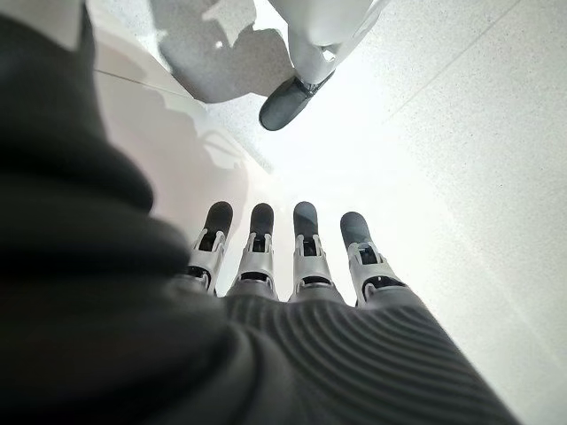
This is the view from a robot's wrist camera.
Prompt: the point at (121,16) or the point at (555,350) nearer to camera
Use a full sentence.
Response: Of the two, the point at (121,16) and the point at (555,350), the one nearest the camera is the point at (121,16).

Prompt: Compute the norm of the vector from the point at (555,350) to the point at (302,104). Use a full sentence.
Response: The segment joining the point at (555,350) and the point at (302,104) has a length of 97 cm.

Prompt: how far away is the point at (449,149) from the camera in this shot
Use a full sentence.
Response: The point at (449,149) lies at roughly 54 cm from the camera.

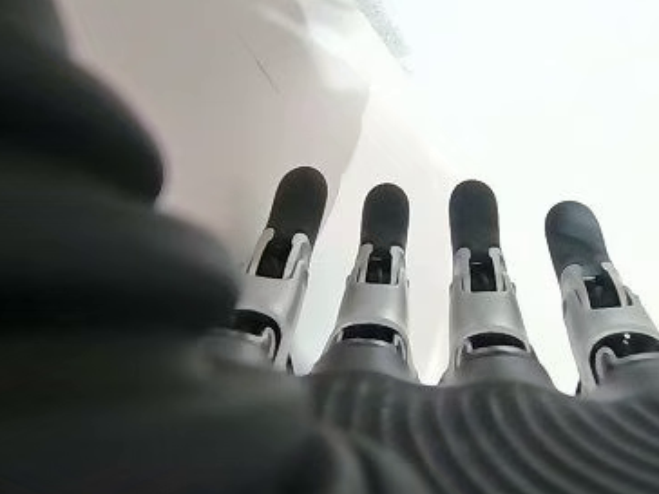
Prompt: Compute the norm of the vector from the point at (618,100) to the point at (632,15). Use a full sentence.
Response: The segment joining the point at (618,100) and the point at (632,15) has a length of 8 cm.

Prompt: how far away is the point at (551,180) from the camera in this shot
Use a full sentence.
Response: The point at (551,180) lies at roughly 58 cm from the camera.

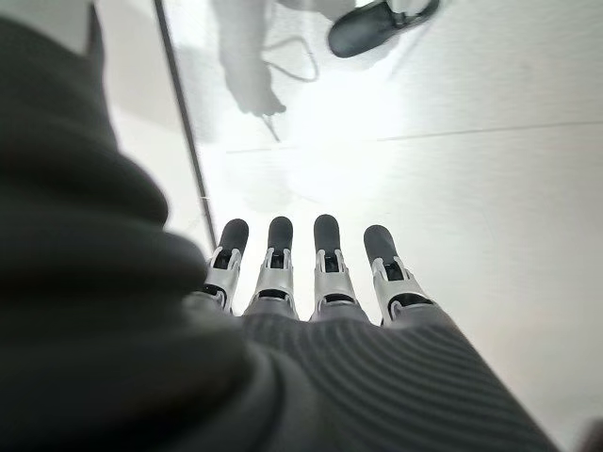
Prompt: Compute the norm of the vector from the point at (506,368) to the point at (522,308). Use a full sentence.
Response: The segment joining the point at (506,368) and the point at (522,308) has a length of 18 cm.

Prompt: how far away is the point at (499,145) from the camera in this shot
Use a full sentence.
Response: The point at (499,145) lies at roughly 49 cm from the camera.

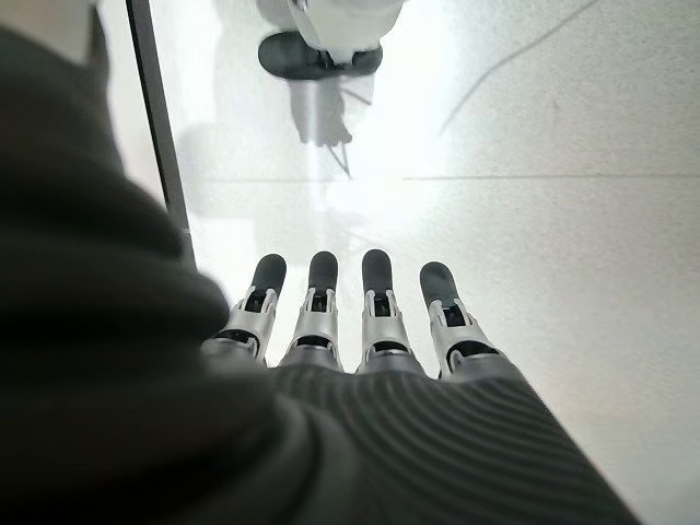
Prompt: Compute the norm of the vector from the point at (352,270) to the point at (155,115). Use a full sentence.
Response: The segment joining the point at (352,270) and the point at (155,115) has a length of 39 cm.

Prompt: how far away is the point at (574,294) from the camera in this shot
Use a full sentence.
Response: The point at (574,294) lies at roughly 53 cm from the camera.

